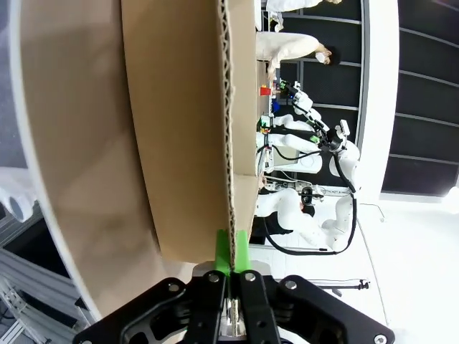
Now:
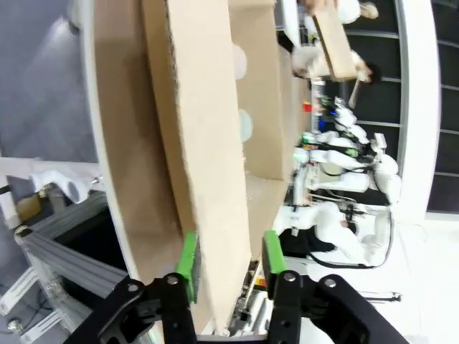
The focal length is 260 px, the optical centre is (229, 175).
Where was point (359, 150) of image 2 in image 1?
[322, 137]
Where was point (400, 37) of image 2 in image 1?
[362, 23]
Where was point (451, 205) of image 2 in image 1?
[407, 187]
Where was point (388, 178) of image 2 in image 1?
[353, 165]
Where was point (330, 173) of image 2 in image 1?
[286, 157]
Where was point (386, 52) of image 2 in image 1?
[349, 38]
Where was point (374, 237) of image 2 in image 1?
[335, 223]
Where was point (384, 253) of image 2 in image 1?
[347, 239]
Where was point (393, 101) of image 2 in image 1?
[351, 84]
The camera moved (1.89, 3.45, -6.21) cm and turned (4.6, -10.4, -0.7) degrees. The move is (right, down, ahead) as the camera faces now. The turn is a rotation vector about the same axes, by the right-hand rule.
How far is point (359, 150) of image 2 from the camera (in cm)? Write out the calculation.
Same point in image 1: (322, 137)
Lens distortion: too large to triangulate
Depth ≈ 107.5 cm
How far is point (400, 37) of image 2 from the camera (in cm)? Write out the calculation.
Same point in image 1: (362, 23)
Lens distortion: too large to triangulate
Depth ≈ 359.0 cm
